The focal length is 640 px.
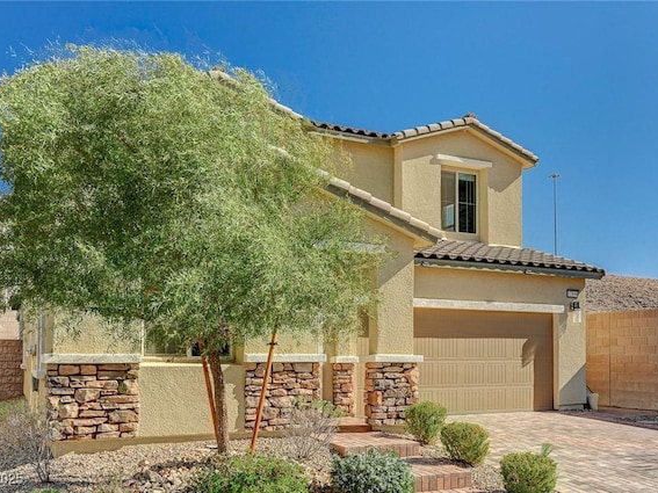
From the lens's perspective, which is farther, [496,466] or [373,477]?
[496,466]

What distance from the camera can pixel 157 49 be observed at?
24.0ft

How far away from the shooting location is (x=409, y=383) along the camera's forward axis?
12475 millimetres

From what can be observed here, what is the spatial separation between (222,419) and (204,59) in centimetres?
470

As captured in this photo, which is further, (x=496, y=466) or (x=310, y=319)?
(x=496, y=466)

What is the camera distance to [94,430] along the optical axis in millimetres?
10128

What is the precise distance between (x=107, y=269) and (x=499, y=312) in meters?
12.2

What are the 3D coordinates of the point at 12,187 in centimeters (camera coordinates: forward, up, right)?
(696, 64, -343)

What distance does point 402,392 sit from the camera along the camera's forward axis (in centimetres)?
1236

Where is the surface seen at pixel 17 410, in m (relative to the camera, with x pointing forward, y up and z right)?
(10.45, -2.67, -5.07)

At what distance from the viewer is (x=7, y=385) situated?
18759mm

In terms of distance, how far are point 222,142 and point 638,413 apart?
15.2 m

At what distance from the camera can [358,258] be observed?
27.9 ft

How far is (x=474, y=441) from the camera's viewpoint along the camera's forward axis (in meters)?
9.68

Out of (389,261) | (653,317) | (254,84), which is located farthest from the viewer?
(653,317)

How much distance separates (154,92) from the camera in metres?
6.78

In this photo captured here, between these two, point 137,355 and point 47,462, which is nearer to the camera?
point 47,462

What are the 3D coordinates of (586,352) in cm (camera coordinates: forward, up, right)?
(2007, -331, 807)

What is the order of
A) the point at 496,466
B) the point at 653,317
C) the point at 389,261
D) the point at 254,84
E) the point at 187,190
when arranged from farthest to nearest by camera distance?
the point at 653,317 > the point at 389,261 > the point at 496,466 > the point at 254,84 > the point at 187,190

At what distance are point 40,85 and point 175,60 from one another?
146 centimetres

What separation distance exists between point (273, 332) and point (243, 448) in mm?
3414

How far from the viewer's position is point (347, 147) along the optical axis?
655 inches

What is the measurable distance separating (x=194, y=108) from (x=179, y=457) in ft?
18.0
